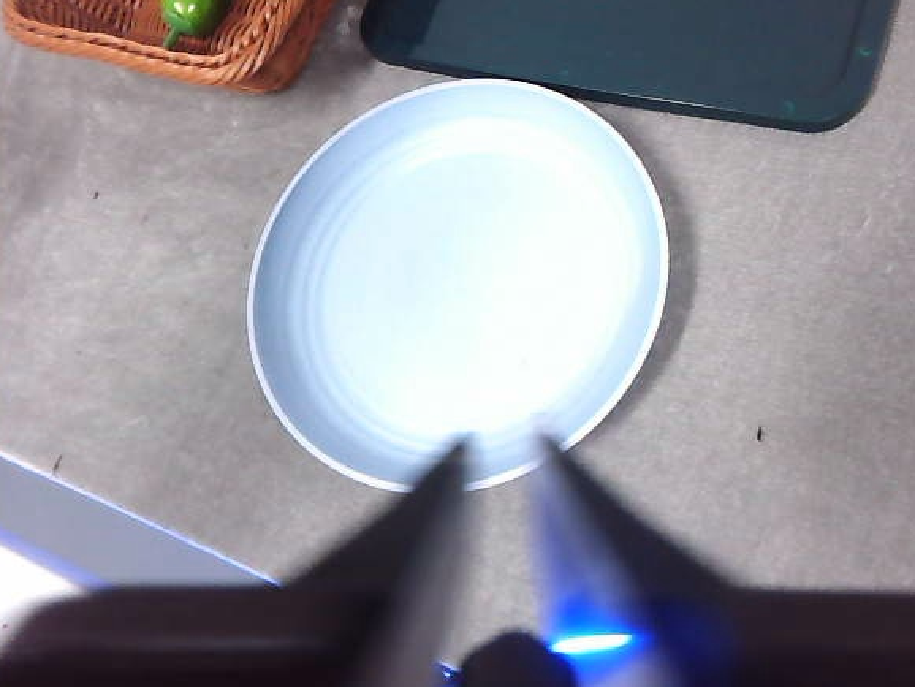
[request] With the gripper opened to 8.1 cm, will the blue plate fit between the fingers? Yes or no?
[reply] No.
